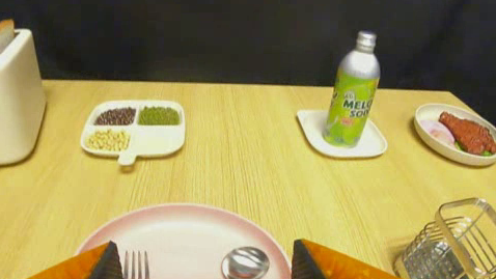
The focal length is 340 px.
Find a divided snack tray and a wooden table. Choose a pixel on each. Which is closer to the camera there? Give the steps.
Divided snack tray: pixel (136, 129), depth ≈ 49.6 cm
Wooden table: pixel (258, 178), depth ≈ 42.3 cm
Depths: 42.3 < 49.6
Answer: wooden table
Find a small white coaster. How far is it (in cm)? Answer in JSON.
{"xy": [361, 147], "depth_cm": 47.5}
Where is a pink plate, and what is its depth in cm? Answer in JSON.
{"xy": [181, 245], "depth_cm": 31.1}
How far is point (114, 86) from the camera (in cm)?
67.0
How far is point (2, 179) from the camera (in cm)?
38.6
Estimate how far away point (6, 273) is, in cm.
25.6
